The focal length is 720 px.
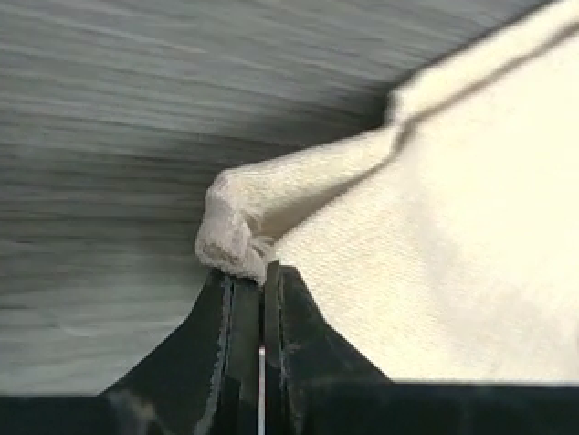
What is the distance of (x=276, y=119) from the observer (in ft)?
0.590

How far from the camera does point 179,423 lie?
7.0 centimetres

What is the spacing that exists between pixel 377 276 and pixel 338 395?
0.581 ft

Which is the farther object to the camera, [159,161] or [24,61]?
[159,161]

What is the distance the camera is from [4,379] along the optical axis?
0.490ft

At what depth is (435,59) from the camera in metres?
0.213

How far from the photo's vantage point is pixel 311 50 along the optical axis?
0.182 meters

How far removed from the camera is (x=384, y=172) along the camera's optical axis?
0.204 meters

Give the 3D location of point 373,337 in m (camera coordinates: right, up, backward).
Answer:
(0.025, -0.035, -0.215)

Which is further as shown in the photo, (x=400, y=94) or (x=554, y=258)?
(x=554, y=258)

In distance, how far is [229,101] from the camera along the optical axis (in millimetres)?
169

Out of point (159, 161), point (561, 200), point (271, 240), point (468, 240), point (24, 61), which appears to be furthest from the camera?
point (561, 200)

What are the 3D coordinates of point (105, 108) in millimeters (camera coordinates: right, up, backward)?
(-39, 23, -149)

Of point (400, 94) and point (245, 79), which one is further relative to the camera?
point (400, 94)

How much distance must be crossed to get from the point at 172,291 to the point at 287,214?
1.39 inches

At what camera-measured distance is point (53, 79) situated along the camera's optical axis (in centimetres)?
14.1

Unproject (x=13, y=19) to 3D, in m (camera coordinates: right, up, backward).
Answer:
(-0.052, 0.038, -0.133)

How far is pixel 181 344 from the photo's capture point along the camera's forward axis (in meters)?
0.098

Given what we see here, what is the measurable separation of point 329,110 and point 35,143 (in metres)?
0.080

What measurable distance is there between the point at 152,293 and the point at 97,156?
0.036m

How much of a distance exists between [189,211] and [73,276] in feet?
0.101

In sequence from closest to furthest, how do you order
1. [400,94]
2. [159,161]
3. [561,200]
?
[159,161], [400,94], [561,200]

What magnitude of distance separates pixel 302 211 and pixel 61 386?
73mm
